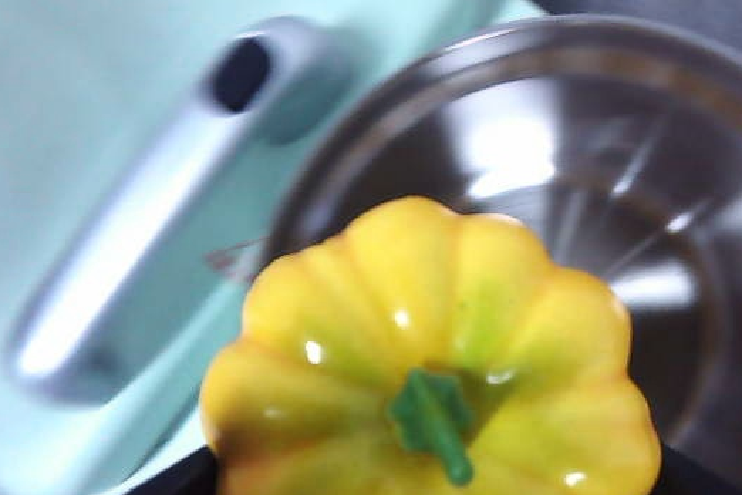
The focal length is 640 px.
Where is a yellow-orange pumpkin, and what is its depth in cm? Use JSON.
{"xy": [432, 420], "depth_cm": 8.3}
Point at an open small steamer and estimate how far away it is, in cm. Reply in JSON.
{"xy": [731, 251], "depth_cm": 17.9}
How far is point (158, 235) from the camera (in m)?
0.183
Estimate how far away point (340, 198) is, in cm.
17.8
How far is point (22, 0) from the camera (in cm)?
23.2
